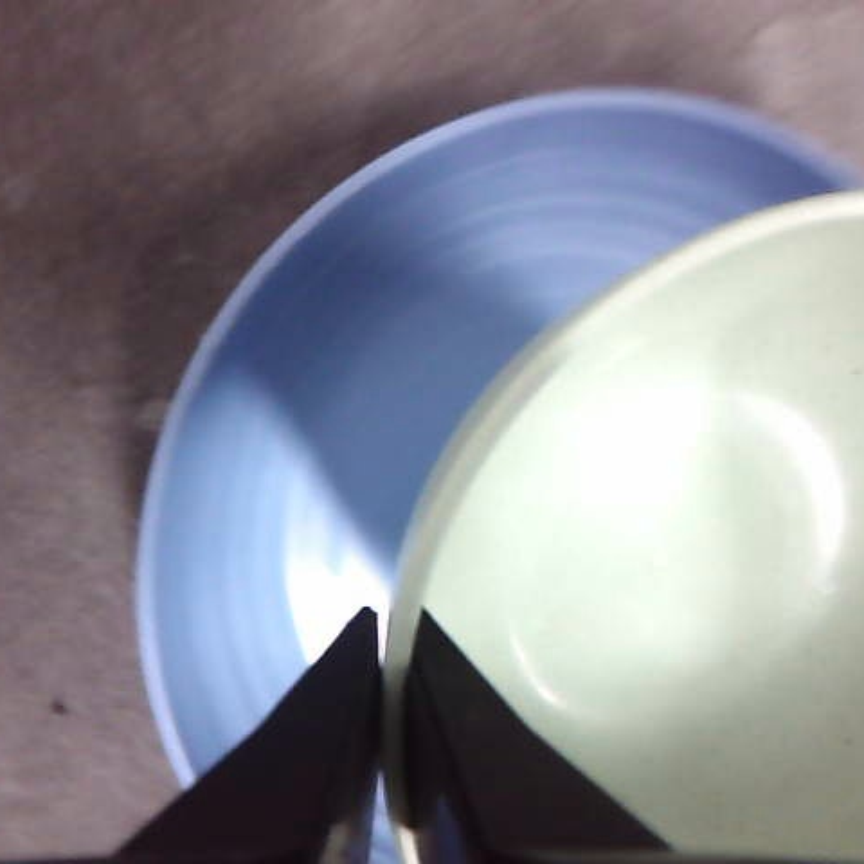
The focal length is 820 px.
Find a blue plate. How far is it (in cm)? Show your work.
Pixel: (350, 351)
Edges: (137, 602), (692, 97)
Apparent span = √((692 − 137)² + (602 − 97)²) = 750 px
Actual span ≈ 14.9 cm
Distance = focal length × actual span / apparent span = 820 × 14.9 / 750 = 16.3 cm
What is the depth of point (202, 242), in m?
0.176
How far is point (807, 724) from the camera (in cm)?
16.0
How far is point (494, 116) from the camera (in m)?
0.160
